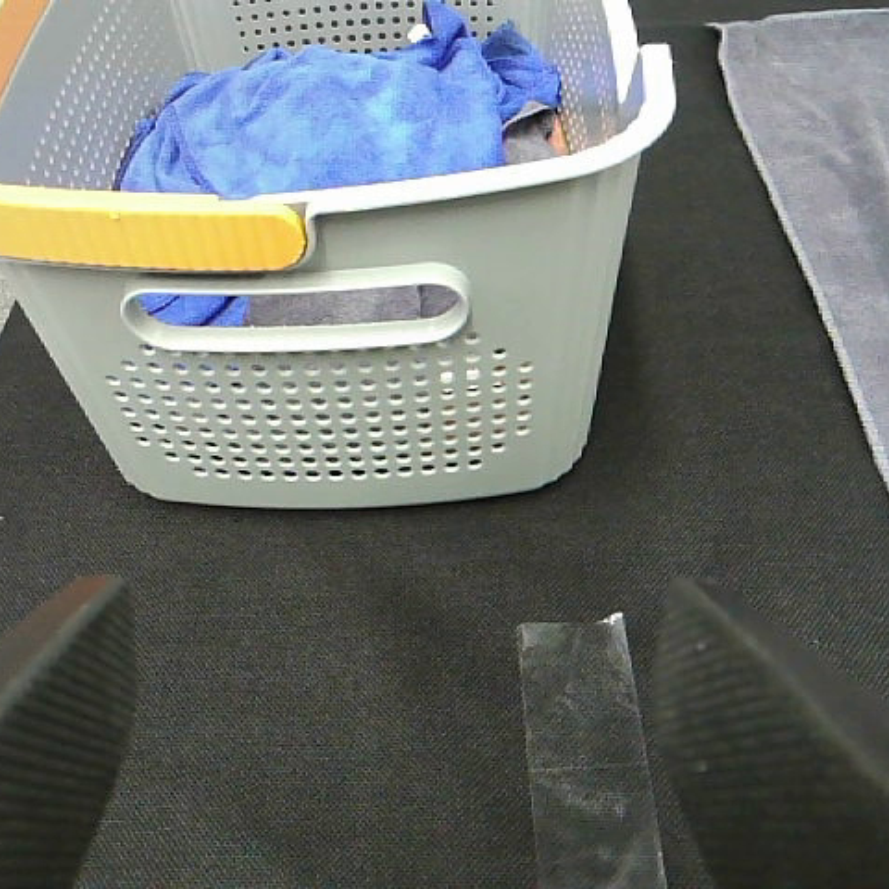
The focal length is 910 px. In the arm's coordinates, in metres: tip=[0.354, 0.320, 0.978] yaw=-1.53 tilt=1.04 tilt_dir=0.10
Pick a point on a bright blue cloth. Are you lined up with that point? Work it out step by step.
Bright blue cloth: pixel (330, 112)
Where the gripper would land if lowered straight down: below the image
Gap right in the image: about -0.050 m
Gap up in the image: about 0.375 m
Image right, in the arm's axes = (cos(yaw), sin(yaw)) = (cos(-1.53), sin(-1.53)) = (0.041, -0.999)
Image up, in the arm's axes = (-sin(yaw), cos(yaw)) = (0.999, 0.041)
Move = gap right * image right + gap up * image up = -0.050 * (0.041, -0.999) + 0.375 * (0.999, 0.041) = (0.373, 0.065) m
Target = tip + move = (0.354, 0.320) + (0.373, 0.065) = (0.727, 0.385) m
Distance to move = sqrt(0.373^2 + 0.065^2) = 0.379 m
Lined up (within 0.02 m)? 0.379 >= 0.02, so no
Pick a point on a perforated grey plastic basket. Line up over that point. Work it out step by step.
Perforated grey plastic basket: pixel (349, 410)
Where the gripper would land if lowered straight down: below the image
Gap right in the image: about -0.034 m
Gap up in the image: about 0.176 m
Image right, in the arm's axes = (cos(yaw), sin(yaw)) = (cos(-1.53), sin(-1.53)) = (0.041, -0.999)
Image up, in the arm's axes = (-sin(yaw), cos(yaw)) = (0.999, 0.041)
Move = gap right * image right + gap up * image up = -0.034 * (0.041, -0.999) + 0.176 * (0.999, 0.041) = (0.174, 0.041) m
Target = tip + move = (0.354, 0.320) + (0.174, 0.041) = (0.528, 0.361) m
Distance to move = sqrt(0.174^2 + 0.041^2) = 0.179 m
Lined up before the move (within 0.02 m)? 0.179 >= 0.02, so no
